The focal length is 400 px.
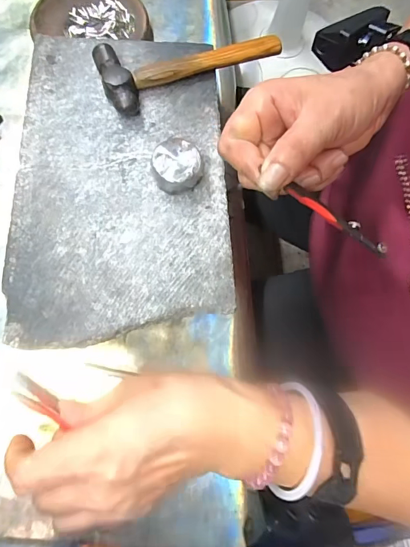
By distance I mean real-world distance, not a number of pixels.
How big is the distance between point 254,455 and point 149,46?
1.015 feet

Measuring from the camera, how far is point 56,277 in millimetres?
262

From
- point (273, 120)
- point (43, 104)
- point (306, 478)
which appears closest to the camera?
point (273, 120)

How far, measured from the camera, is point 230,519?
0.301 metres

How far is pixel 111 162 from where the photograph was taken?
0.282 meters

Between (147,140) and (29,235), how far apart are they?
0.355 ft

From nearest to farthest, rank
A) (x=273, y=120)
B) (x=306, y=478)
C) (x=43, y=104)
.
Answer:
(x=273, y=120) < (x=306, y=478) < (x=43, y=104)

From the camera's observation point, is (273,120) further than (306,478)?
No

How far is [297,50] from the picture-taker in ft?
3.028

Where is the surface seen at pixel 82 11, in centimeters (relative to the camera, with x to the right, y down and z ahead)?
(-12.7, -27.4, 36.5)

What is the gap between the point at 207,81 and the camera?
0.303 m

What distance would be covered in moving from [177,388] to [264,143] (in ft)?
0.524

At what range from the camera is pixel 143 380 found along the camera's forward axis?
0.258 m

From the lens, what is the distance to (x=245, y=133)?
0.750 feet

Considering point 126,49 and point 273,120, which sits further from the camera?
point 126,49

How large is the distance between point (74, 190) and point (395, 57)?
0.794 ft

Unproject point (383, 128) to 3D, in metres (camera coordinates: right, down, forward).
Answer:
(0.126, -0.106, 0.267)

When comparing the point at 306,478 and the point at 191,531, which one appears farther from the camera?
the point at 191,531

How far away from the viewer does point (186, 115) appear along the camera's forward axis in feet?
0.967

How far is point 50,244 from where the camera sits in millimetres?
265

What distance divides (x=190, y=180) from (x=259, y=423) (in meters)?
0.155

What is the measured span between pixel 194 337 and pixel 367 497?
145 millimetres

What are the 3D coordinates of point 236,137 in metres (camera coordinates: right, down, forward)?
(0.019, -0.085, 0.229)
